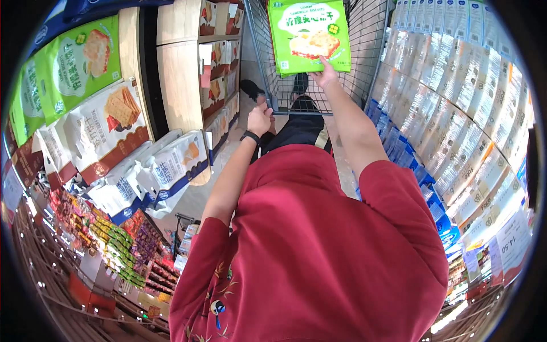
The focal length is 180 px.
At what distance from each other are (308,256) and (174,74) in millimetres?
746

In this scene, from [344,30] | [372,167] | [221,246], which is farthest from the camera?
[344,30]

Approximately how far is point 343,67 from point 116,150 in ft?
2.957

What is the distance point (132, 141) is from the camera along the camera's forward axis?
20.48 inches

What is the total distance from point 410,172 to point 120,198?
86.4 centimetres

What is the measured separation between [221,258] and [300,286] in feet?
0.539

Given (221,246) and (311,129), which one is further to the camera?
(311,129)

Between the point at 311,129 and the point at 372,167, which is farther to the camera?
the point at 311,129

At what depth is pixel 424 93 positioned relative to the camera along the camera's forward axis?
0.500 m

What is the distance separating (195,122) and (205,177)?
338 mm

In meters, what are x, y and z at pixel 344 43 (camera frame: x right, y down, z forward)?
(0.271, -0.467, 0.488)

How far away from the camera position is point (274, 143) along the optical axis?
1.859 ft

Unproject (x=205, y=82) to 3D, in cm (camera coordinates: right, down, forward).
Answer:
(-25.8, -33.7, 59.3)

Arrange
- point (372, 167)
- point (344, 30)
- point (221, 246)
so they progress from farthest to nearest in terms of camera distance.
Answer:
point (344, 30) → point (221, 246) → point (372, 167)

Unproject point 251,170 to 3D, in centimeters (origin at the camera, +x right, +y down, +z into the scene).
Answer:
(-6.2, 0.5, 52.9)

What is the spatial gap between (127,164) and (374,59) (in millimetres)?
1513

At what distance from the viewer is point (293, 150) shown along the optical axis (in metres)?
0.487

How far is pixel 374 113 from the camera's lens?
99.5cm

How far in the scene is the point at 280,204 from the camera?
335mm

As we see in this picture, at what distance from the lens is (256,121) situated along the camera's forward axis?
0.483 metres

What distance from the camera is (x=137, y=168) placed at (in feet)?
1.696

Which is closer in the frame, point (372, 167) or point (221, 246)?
point (372, 167)

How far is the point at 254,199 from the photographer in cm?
38.1
